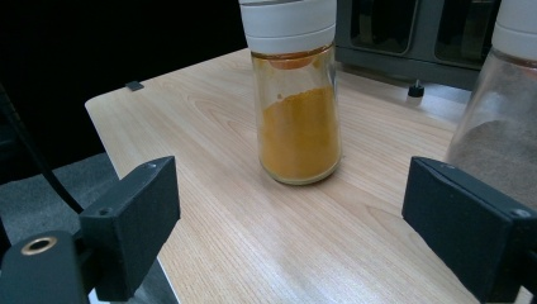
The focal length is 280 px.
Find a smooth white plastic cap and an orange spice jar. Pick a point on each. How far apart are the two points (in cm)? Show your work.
Smooth white plastic cap: at (288, 22), depth ≈ 14.6 cm
Orange spice jar: at (298, 127), depth ≈ 18.4 cm
Difference in the image plane ≈ 5.3 cm
Depth difference = 18.4 - 14.6 = 3.8 cm
Distance = sqrt(difference in the image plane^2 + depth difference^2) = sqrt(5.3^2 + 3.8^2) = 6.5 cm
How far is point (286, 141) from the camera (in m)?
0.190
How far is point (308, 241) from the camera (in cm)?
16.7
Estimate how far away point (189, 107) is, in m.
0.361
